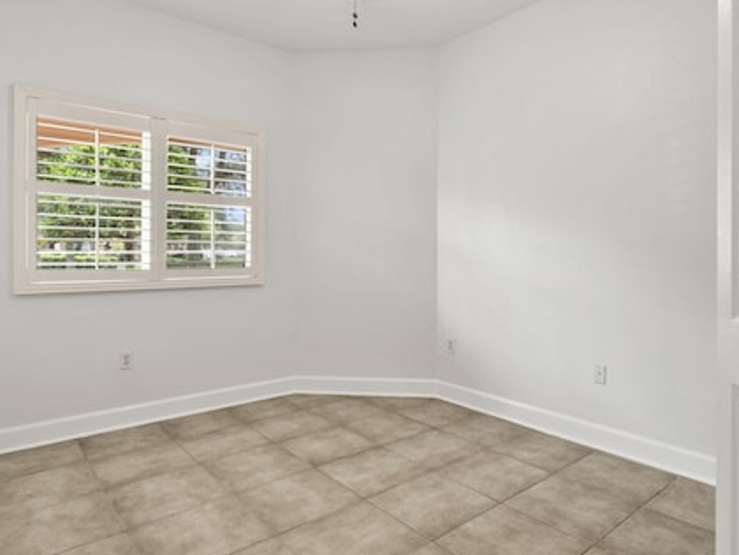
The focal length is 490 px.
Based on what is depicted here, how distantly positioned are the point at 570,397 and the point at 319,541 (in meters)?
1.86

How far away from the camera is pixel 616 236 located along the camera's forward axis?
2.83 m

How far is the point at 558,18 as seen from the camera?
3.09 m

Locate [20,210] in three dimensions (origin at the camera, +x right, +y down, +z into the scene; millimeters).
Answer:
(-2076, -413, 3156)

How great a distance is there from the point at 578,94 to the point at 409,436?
2450mm

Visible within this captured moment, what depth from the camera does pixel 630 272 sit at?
278cm

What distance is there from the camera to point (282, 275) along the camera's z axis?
13.9 feet

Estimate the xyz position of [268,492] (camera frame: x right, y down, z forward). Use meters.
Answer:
(-0.48, 1.05, 2.55)

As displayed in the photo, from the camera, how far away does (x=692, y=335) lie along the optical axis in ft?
8.28

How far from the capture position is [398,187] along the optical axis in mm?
4077

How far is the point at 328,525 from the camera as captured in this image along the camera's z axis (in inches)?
87.7

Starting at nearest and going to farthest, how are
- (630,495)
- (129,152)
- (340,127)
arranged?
(630,495) < (129,152) < (340,127)

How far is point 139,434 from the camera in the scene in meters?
3.40

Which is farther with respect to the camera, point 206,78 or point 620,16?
point 206,78

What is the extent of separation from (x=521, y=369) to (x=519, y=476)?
938 mm

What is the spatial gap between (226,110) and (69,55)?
1015 mm

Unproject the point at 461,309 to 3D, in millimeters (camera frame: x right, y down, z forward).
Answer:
(747, 243, 3868)

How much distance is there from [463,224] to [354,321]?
4.01ft

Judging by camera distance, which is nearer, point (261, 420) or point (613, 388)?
point (613, 388)

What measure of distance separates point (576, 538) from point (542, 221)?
1918 millimetres

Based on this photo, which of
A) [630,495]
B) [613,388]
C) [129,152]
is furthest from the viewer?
[129,152]

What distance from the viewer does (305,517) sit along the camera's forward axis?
2.31 meters

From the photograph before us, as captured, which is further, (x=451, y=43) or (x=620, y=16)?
(x=451, y=43)
